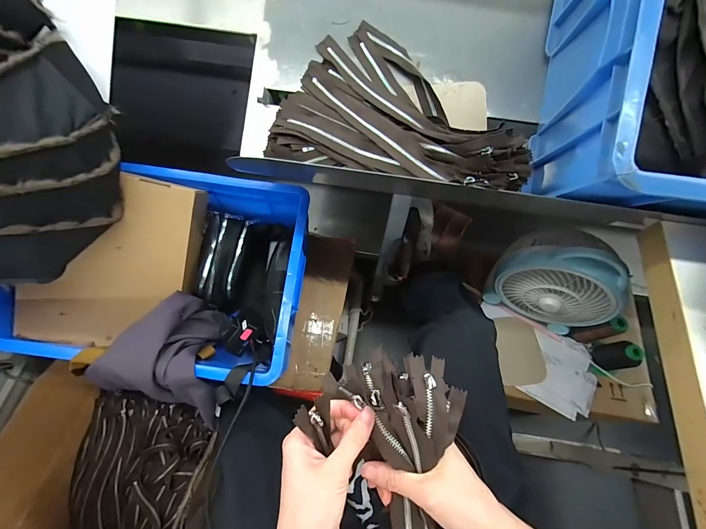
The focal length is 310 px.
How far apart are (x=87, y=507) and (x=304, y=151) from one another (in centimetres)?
105.2

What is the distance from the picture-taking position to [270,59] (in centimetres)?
50.8

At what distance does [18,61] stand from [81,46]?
0.161 meters

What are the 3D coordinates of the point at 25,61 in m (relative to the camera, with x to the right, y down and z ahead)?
(-0.440, -0.273, 0.412)

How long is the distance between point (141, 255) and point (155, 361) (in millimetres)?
215

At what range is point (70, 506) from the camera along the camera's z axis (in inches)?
31.13

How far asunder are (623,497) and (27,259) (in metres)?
1.339

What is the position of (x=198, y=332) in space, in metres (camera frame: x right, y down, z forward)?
(-0.282, 0.124, 0.560)

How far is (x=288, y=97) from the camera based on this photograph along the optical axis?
1.655 feet

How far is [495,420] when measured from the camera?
0.403 m

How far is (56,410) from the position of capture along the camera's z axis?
2.498 feet

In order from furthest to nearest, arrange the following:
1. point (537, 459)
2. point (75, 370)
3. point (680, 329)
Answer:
point (537, 459) > point (75, 370) > point (680, 329)

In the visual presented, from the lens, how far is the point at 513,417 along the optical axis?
1.008 metres

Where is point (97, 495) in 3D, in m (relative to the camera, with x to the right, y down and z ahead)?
(-0.651, 0.591, 0.785)

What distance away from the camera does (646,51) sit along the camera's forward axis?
0.275m

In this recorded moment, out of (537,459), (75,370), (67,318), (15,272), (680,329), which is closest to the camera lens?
(680,329)

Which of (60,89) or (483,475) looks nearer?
(483,475)

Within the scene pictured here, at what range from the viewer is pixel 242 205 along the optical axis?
2.209 feet

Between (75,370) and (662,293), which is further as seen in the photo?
(75,370)

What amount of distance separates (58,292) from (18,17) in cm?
42.7

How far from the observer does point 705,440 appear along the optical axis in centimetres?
29.8

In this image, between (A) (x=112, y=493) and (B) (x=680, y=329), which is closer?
(B) (x=680, y=329)

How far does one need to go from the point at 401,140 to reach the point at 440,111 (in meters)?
0.108
